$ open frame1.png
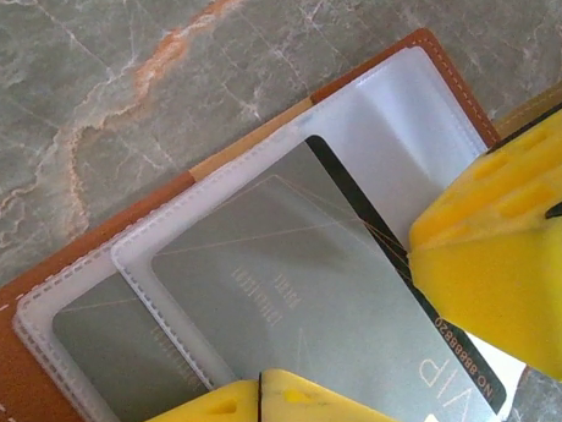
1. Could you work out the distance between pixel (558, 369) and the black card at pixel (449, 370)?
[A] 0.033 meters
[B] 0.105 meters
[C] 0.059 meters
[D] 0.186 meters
A
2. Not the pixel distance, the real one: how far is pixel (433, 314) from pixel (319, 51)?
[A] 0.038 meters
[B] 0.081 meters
B
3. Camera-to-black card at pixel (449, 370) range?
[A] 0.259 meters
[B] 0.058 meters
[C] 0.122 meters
C
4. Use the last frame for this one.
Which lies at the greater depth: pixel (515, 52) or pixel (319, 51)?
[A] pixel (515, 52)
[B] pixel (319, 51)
A
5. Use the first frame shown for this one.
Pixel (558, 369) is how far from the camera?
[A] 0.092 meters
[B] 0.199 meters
A
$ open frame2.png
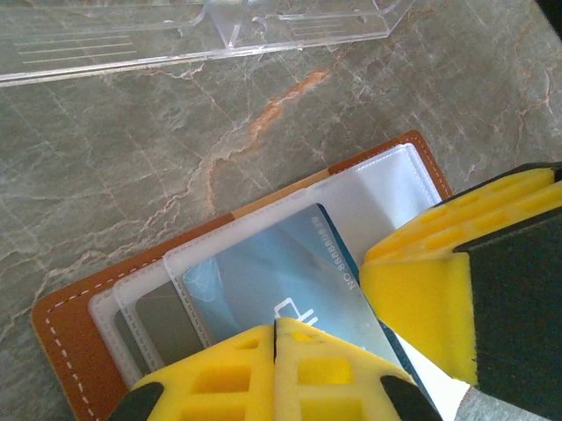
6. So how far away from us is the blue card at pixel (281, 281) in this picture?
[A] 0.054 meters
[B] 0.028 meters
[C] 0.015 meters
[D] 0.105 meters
D
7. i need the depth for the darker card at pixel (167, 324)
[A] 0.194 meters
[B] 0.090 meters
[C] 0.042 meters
B
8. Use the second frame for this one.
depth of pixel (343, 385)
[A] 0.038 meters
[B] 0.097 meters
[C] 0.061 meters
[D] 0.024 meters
C
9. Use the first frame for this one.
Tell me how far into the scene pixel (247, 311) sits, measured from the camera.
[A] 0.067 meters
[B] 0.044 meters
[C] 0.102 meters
C
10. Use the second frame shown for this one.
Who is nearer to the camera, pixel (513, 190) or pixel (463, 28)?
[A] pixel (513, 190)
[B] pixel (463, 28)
A
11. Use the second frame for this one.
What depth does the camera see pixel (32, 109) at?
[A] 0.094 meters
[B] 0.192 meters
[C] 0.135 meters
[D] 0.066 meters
A
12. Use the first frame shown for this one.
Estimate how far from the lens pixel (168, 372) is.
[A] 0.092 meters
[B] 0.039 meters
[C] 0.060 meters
A
